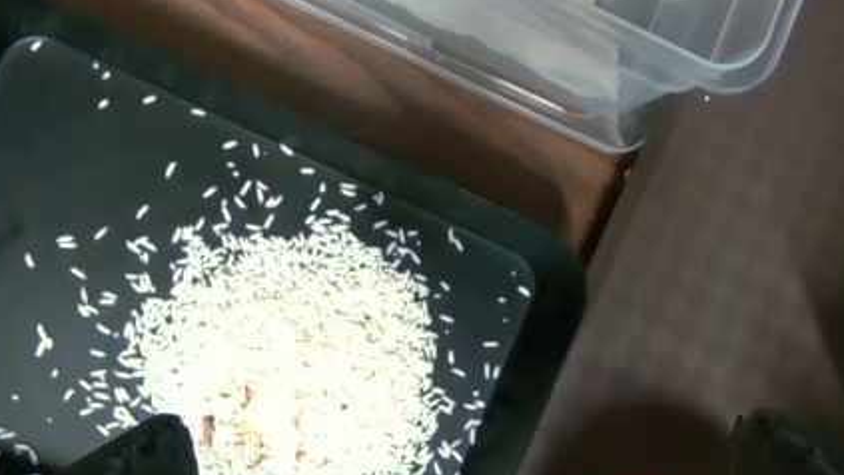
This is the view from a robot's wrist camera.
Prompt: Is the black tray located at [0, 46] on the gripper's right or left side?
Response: Left

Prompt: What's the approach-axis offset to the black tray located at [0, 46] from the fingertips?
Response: Approx. 7.8 inches

